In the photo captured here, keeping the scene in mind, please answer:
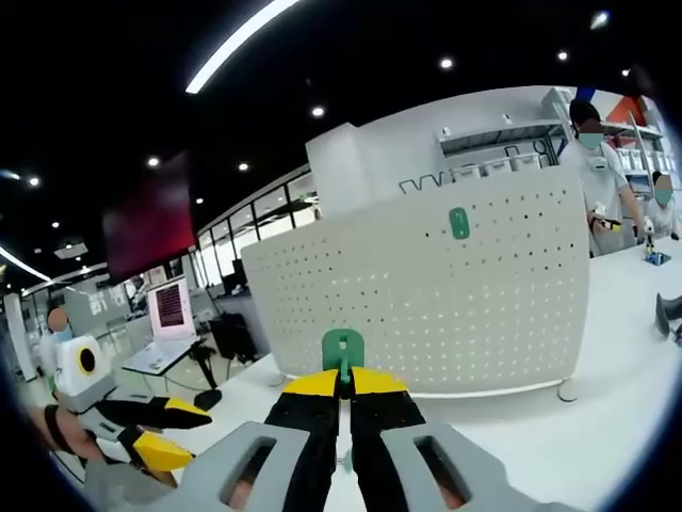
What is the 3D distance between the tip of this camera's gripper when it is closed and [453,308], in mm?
246

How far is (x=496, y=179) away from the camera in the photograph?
24.6 cm

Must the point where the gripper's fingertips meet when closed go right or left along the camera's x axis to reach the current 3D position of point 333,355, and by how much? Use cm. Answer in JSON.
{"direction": "left", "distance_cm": 1.8}

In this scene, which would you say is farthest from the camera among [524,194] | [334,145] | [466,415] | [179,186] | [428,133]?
[334,145]

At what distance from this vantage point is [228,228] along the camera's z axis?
501.6 centimetres

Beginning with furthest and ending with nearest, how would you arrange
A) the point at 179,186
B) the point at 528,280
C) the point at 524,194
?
the point at 179,186 > the point at 528,280 > the point at 524,194

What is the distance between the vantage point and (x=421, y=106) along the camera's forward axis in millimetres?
2235

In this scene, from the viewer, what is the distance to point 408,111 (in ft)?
7.627

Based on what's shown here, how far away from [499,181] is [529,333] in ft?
0.781

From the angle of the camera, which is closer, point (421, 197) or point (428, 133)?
point (421, 197)

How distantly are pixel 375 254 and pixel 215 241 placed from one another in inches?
235.62

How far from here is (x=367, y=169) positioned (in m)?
2.671

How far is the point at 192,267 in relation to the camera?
4.930 meters

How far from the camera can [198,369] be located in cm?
215.1

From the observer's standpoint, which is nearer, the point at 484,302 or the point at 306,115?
the point at 484,302

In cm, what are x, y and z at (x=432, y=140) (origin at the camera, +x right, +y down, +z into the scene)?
(105.7, -149.7, 229.4)

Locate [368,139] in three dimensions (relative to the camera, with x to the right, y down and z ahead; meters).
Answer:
(0.308, -1.646, 2.649)

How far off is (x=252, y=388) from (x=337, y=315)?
0.359m

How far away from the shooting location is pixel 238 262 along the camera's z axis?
9.146 feet

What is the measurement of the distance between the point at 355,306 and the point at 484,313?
223 millimetres

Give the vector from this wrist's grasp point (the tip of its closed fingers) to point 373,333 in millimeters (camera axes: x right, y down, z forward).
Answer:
(41, 72, 270)

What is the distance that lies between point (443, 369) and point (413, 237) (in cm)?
24.0

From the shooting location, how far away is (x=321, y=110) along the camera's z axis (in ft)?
7.107

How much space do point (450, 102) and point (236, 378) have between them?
10.675 feet

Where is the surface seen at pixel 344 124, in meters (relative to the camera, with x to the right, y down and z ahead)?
(-0.002, -1.859, 2.597)

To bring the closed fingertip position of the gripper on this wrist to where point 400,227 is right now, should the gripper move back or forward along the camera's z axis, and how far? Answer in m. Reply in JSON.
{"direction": "forward", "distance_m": 0.205}
